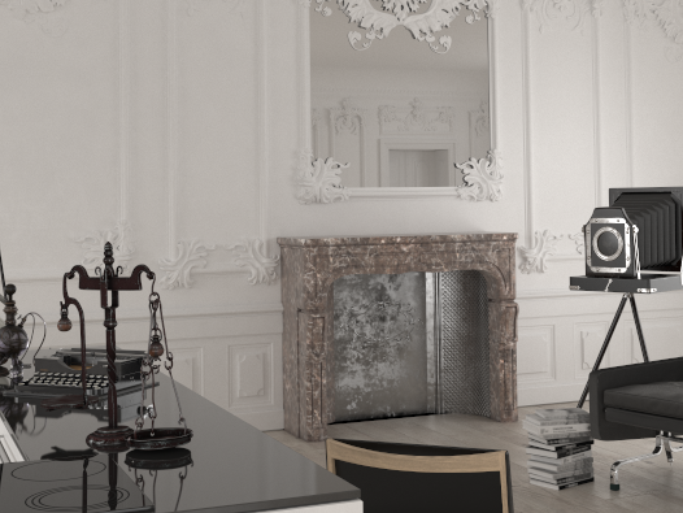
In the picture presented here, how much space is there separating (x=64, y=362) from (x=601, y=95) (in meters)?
5.62

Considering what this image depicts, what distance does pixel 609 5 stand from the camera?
27.4 feet

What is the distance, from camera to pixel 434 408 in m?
8.02

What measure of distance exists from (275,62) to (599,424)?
3.15 metres

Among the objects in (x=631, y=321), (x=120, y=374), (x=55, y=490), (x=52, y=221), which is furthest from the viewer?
(x=631, y=321)

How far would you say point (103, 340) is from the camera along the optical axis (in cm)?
706

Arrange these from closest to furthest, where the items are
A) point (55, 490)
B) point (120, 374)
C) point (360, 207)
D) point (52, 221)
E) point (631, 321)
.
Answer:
point (55, 490) → point (120, 374) → point (52, 221) → point (360, 207) → point (631, 321)

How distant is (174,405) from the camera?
10.9 ft

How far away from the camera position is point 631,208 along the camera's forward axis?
6.56 metres

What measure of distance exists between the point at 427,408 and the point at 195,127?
8.29ft

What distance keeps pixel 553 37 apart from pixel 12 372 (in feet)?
17.7

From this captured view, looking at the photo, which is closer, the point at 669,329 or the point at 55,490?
the point at 55,490

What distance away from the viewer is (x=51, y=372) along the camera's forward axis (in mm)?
3683

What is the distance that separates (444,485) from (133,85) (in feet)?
14.6

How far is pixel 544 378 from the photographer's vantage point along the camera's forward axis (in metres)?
8.23

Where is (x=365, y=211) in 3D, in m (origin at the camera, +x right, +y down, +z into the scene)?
(0.16, -0.31, 7.69)

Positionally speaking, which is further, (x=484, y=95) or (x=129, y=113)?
(x=484, y=95)

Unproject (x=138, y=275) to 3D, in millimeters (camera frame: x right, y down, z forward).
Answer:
(-488, 45, 2787)

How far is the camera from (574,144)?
325 inches

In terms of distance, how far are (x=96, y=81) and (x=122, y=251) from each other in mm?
1052

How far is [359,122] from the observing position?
25.1 feet

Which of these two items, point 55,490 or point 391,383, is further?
point 391,383

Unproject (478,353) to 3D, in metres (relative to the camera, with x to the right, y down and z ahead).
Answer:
(0.93, 0.66, 7.85)
